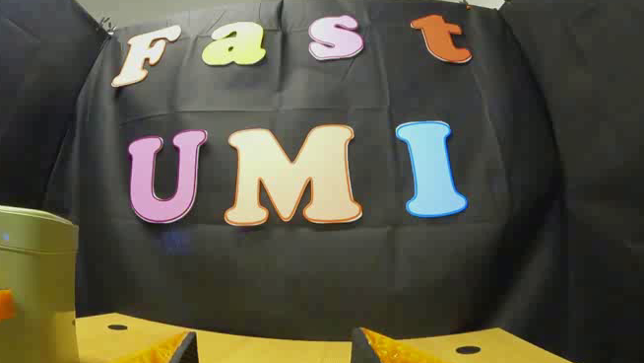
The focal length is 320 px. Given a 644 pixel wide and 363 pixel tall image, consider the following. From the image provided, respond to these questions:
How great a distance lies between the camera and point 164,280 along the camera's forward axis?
0.742 metres

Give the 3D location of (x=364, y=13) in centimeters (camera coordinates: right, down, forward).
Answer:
(20.4, -78.3, 110.5)

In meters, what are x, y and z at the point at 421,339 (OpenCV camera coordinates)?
(0.258, 0.423, 0.635)

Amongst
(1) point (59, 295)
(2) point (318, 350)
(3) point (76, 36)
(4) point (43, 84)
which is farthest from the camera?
(3) point (76, 36)

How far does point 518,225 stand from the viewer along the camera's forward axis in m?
0.696

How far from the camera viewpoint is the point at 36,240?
0.734ft

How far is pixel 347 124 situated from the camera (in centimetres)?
85.2

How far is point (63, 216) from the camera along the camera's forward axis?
2.578ft

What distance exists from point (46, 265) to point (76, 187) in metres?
0.800

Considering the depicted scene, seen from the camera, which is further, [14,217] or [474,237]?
[474,237]

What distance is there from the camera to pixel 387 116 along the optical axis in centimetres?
85.8

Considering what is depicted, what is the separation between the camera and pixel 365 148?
0.815 m

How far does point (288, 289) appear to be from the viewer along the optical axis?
71.2 cm

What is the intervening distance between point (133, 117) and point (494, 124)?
1.163 m

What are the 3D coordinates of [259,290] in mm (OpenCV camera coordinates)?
(-149, 307, 719)

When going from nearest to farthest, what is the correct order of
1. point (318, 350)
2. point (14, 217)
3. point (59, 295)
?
1. point (14, 217)
2. point (59, 295)
3. point (318, 350)

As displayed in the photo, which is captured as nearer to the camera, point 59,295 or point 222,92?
point 59,295

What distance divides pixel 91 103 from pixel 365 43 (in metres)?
1.080

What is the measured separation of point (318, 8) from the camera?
1119 mm

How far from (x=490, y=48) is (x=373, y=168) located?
2.671 feet

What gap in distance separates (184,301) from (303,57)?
36.87 inches

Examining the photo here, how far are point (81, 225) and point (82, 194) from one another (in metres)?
0.122

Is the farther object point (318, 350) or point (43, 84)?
point (43, 84)
